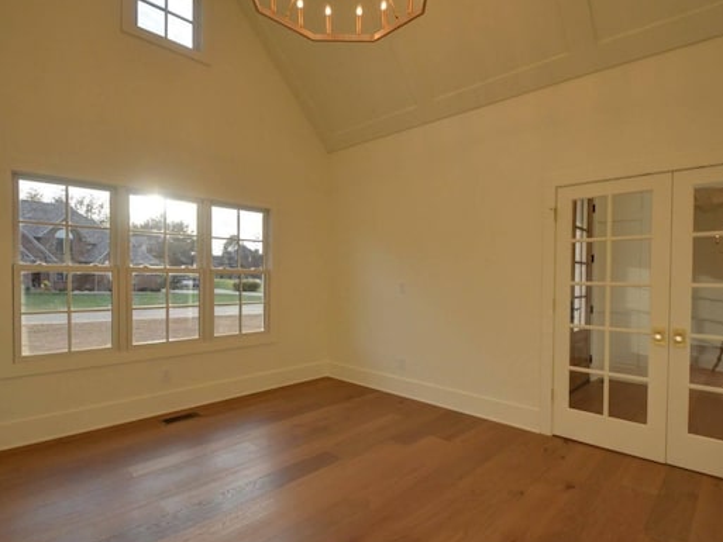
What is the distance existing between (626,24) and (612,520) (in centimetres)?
332

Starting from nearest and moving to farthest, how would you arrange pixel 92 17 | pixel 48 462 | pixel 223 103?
pixel 48 462
pixel 92 17
pixel 223 103

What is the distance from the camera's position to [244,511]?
2.32 meters

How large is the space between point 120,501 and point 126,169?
2.75 meters

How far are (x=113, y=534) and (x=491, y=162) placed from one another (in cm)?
387

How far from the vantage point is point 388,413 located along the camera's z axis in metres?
3.95

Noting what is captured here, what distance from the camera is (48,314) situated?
3.43 meters

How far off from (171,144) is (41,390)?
2.44 m

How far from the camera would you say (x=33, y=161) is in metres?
3.29

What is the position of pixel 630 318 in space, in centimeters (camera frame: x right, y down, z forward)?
(209, 37, 307)

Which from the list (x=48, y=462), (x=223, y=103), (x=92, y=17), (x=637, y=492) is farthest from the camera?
(x=223, y=103)

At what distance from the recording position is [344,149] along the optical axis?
5263mm

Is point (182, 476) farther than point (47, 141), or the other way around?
point (47, 141)

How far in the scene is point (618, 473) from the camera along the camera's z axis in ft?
8.97

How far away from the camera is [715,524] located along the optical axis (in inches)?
85.1

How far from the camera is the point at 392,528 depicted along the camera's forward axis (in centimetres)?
216

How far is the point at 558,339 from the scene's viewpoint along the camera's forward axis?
3363 mm

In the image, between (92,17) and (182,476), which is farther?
(92,17)

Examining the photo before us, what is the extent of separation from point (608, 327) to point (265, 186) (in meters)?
3.80

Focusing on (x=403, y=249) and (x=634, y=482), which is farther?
(x=403, y=249)

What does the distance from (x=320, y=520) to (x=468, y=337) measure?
2273 mm

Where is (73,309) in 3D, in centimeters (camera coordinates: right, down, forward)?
(-246, 33, 354)

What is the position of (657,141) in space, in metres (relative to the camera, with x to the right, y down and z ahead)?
(2.18, -0.95, 2.93)
